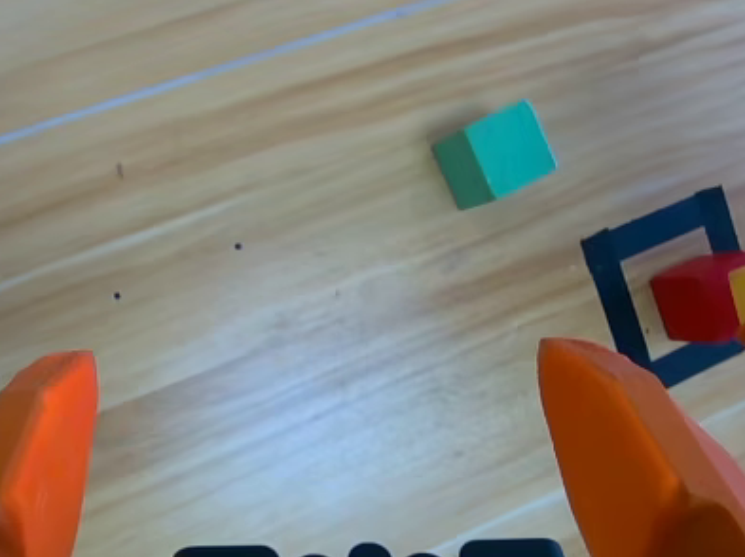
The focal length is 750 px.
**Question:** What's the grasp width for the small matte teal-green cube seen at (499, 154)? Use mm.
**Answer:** 53 millimeters

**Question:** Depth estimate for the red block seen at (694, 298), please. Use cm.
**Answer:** 41.0 centimeters

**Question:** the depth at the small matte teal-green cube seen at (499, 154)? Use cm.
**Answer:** 37.4 centimeters

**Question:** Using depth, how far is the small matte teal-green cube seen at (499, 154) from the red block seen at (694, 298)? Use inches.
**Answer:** 5.7 inches

